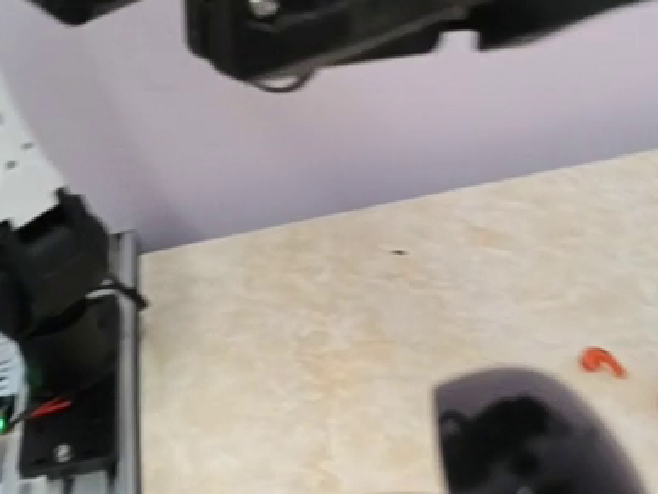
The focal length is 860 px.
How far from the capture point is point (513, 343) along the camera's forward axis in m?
0.619

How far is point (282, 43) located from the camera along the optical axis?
199 millimetres

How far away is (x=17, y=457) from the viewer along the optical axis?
1.898 feet

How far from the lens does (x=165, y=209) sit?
83.9cm

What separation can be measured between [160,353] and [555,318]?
304 millimetres

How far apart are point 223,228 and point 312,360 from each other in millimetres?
264

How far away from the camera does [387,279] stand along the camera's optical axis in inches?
27.93

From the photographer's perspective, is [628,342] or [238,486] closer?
[238,486]

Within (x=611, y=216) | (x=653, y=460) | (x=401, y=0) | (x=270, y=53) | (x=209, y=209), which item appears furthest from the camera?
(x=209, y=209)

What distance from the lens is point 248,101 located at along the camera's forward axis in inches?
31.34

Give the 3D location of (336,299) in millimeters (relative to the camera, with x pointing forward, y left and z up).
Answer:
(695, -6, -42)

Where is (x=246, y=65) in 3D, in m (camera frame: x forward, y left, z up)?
(0.209, 0.020, 0.044)

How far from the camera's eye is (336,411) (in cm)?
58.3

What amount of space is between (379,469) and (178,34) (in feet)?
1.400

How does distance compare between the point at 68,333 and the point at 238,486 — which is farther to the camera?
the point at 68,333

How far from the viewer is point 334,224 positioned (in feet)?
2.611

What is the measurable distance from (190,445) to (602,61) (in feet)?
1.826

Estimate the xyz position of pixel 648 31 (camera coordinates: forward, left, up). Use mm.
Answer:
(830, -323, 220)

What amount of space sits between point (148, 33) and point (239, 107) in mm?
110

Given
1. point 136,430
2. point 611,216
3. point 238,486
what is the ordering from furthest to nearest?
point 611,216 → point 136,430 → point 238,486

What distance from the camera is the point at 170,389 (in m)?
0.628

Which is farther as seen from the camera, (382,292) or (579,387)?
(382,292)

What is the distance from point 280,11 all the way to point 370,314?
0.483 metres
